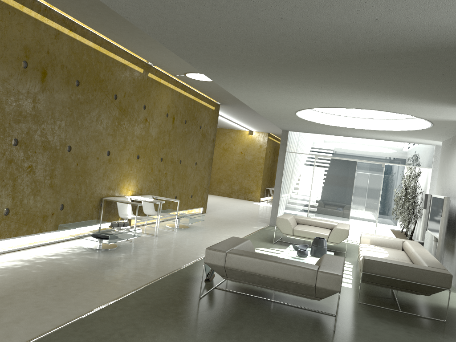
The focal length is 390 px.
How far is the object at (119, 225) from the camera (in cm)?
630.7
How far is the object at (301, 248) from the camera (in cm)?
680.2
